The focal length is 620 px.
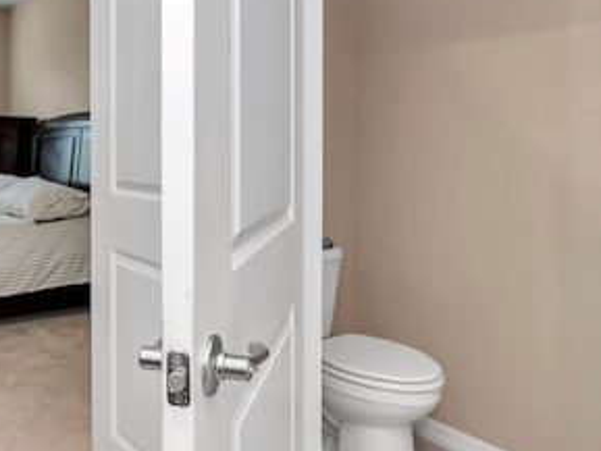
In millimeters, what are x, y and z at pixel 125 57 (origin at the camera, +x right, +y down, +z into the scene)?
(-503, -484, 1678)

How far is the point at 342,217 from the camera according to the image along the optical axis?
2.61m

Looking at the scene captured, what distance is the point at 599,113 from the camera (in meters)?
2.00

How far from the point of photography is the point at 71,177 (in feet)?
14.7

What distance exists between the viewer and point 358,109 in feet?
8.51

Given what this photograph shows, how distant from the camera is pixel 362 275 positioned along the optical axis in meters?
2.68

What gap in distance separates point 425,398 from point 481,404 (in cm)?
52

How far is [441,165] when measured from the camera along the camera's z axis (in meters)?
2.37

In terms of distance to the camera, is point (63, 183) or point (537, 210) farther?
point (63, 183)

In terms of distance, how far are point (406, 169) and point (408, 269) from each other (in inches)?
15.2

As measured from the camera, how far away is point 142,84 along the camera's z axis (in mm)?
1595

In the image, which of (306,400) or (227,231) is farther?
(306,400)

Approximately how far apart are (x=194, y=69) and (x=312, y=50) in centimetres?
77

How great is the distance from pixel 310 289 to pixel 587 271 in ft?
3.46

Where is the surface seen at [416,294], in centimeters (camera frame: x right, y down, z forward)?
(42, 25, 251)

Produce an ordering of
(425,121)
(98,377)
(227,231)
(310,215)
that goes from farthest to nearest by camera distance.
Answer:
(425,121), (98,377), (310,215), (227,231)

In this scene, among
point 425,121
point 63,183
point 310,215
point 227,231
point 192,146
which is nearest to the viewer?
point 192,146

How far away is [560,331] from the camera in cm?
217

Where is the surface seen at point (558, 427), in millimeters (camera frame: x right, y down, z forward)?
(785, 616, 2210)

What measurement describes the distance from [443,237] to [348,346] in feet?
1.84

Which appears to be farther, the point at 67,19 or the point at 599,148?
the point at 67,19

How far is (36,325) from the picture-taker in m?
3.76

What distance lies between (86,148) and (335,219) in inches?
95.1
